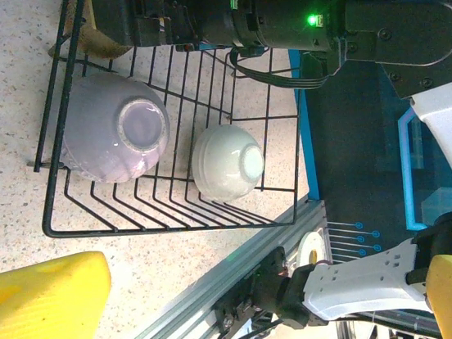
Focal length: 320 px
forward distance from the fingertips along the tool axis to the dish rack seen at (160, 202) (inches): 10.4
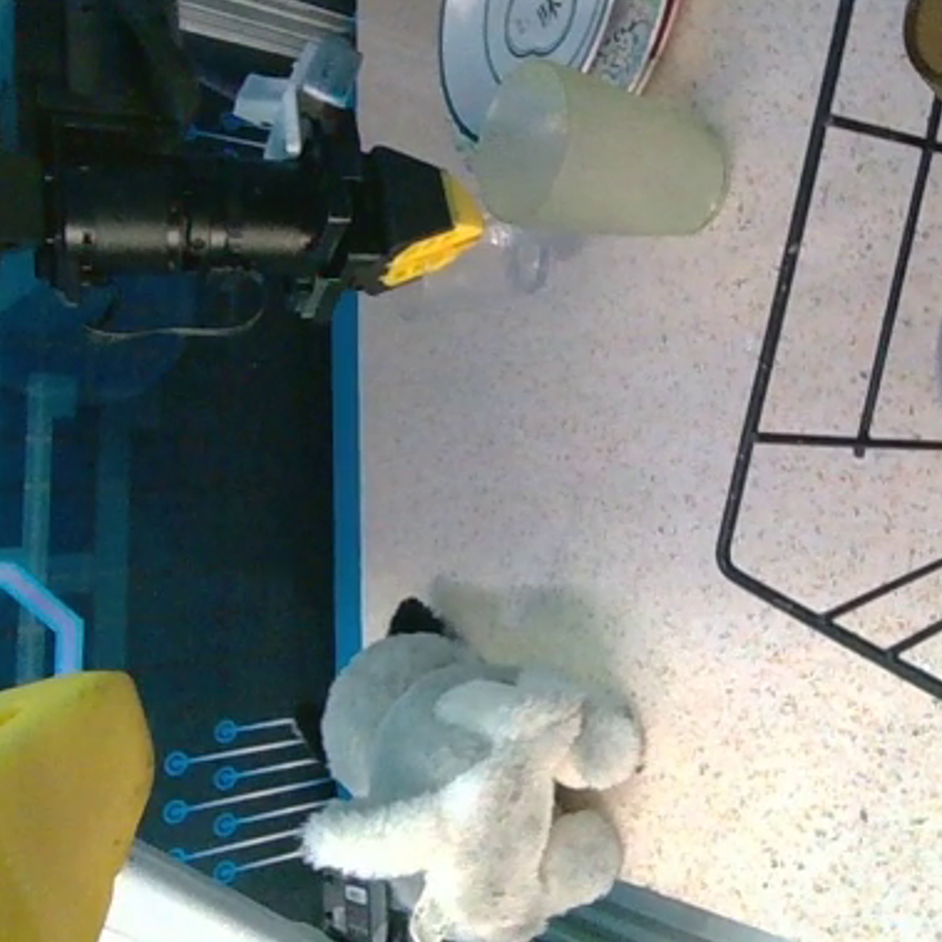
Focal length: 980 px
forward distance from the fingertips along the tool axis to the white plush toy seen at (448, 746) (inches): 11.2
